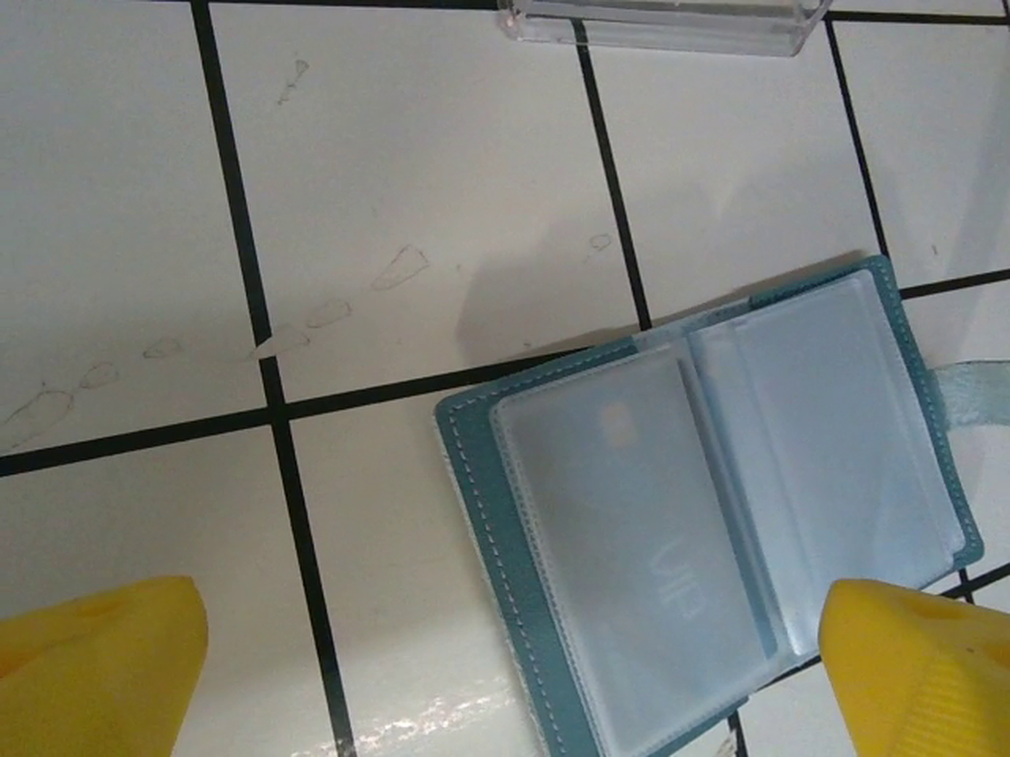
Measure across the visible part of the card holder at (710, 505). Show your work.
True size ≈ 10.0 cm
Opposite edges: (660, 326), (776, 678)
Apparent size = √((776 − 660)² + (678 − 326)²) = 371 px
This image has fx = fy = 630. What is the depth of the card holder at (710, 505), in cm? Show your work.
Distance from the camera = focal length × true size ÷ apparent size = 630 × 10.0 ÷ 371 = 17.0 cm
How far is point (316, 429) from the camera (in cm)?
14.2
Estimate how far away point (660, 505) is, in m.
0.159
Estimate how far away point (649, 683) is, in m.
0.154
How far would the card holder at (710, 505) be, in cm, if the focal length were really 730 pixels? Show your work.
Distance from the camera = focal length × true size ÷ apparent size = 730 × 10.0 ÷ 371 = 19.7 cm
